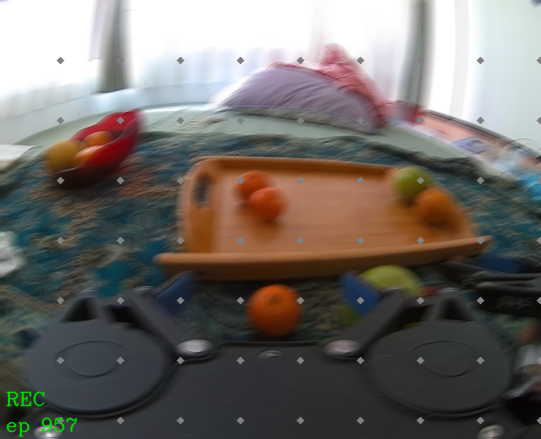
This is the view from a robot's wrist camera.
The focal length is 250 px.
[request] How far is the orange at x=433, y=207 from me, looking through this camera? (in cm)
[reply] 26.8 centimetres
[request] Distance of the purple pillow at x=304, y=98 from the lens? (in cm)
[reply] 97.1 centimetres
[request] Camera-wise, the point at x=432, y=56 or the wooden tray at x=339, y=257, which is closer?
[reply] The wooden tray at x=339, y=257
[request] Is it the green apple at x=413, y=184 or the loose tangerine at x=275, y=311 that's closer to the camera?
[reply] The loose tangerine
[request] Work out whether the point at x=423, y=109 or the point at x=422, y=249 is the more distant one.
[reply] The point at x=423, y=109
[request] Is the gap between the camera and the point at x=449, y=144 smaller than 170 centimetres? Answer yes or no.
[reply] Yes
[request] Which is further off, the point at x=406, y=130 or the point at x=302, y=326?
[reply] The point at x=406, y=130
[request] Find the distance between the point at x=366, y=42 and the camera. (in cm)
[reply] 141.1 centimetres
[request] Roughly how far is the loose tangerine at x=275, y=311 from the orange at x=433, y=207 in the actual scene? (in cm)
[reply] 24.5 centimetres
